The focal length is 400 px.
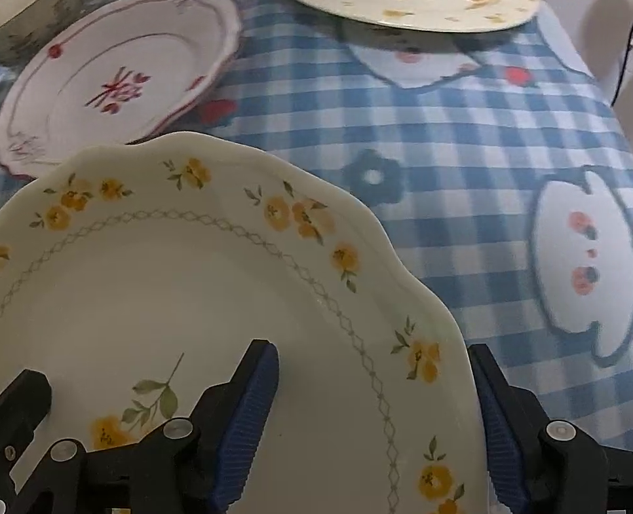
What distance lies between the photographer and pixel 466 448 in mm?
88

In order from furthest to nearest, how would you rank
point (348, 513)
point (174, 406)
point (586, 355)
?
point (586, 355) → point (174, 406) → point (348, 513)

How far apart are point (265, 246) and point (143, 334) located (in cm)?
5.6

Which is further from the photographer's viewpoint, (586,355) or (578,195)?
(578,195)

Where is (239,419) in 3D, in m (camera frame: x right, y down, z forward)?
(-0.018, 0.037, 0.086)

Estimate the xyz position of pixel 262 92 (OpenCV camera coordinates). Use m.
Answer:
(-0.034, -0.096, 0.223)

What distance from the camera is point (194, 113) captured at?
220 mm

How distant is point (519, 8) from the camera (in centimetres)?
20.9

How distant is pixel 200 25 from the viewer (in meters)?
0.230

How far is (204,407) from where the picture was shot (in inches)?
3.44

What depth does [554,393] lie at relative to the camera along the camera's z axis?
146mm

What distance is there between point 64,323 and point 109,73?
7.47 inches

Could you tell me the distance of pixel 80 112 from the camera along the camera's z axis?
0.733 ft

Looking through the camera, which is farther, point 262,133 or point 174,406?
point 262,133

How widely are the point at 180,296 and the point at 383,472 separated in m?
0.088

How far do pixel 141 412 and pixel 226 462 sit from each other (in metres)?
0.068

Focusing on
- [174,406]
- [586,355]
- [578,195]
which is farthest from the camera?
[578,195]

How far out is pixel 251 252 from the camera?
0.436 ft

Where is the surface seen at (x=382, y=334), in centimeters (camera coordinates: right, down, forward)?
(1.8, 2.2, 11.1)

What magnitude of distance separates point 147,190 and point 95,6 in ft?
1.045

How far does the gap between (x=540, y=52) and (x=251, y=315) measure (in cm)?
26.9

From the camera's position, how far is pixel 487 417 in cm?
8.6

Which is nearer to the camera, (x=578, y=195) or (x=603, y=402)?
(x=603, y=402)
